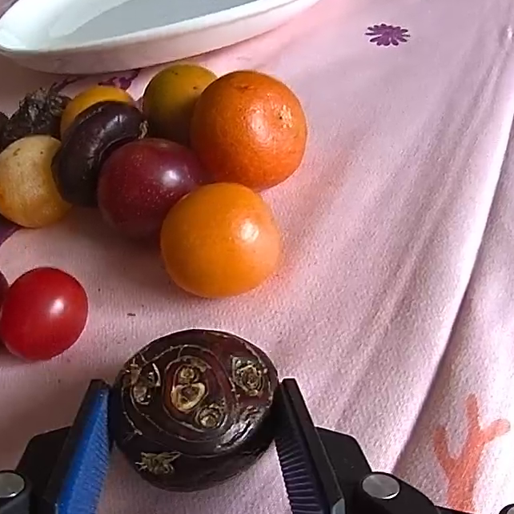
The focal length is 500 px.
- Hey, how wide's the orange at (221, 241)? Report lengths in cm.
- Somewhere near 3.6 centimeters.
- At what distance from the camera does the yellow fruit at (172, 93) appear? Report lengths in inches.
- It's about 7.6 inches away.
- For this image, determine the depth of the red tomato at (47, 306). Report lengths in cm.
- Its depth is about 15.3 centimeters.
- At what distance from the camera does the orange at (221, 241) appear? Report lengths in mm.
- 143 millimeters from the camera.
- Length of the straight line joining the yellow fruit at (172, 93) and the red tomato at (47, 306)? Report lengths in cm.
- They're about 10.0 centimeters apart.
